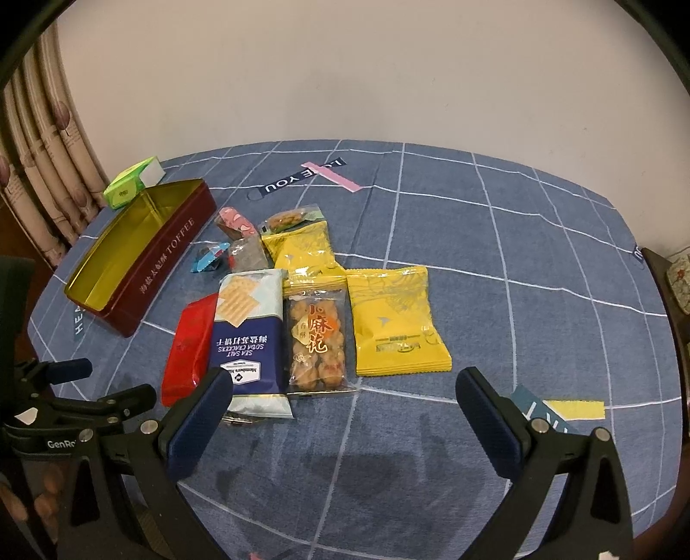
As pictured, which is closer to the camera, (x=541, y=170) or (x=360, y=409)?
(x=360, y=409)

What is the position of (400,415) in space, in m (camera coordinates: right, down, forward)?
(0.040, 0.087, 0.171)

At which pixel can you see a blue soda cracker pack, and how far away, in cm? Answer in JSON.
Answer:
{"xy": [248, 332], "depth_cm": 18.1}

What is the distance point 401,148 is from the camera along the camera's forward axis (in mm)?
406

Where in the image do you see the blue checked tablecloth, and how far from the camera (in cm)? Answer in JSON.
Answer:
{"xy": [518, 267], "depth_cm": 23.8}

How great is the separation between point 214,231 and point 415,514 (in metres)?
0.366

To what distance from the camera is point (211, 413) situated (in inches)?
3.17

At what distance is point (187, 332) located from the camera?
0.206 metres

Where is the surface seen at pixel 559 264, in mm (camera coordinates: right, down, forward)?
(255, -33, 236)

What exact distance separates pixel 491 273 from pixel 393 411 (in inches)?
6.53

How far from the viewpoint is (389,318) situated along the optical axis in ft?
0.645

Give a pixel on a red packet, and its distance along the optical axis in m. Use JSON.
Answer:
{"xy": [190, 345], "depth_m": 0.195}

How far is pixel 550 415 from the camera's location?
0.148 metres

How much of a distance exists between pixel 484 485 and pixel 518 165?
48.9 cm

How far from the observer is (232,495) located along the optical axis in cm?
13.8

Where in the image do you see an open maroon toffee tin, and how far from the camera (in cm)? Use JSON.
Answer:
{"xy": [164, 254], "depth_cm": 26.7}

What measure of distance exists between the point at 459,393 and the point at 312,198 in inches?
11.79

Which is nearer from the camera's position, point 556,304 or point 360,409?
point 360,409

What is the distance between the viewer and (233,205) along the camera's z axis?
34.6cm

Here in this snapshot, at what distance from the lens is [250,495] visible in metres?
0.139

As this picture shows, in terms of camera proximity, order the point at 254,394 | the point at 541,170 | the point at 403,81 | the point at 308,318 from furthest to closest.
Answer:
the point at 541,170 → the point at 403,81 → the point at 308,318 → the point at 254,394
